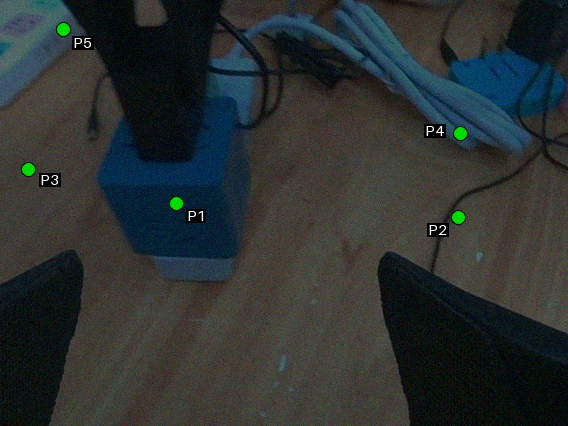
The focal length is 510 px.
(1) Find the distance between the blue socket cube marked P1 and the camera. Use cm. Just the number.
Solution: 22.3
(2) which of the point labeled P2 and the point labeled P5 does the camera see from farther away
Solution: point labeled P5
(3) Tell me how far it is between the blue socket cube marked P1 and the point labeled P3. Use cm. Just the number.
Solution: 18.2
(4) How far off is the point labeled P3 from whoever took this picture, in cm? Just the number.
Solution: 34.2
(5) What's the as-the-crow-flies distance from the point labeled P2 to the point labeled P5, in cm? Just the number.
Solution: 35.1
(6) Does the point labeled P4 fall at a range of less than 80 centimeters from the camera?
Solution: yes
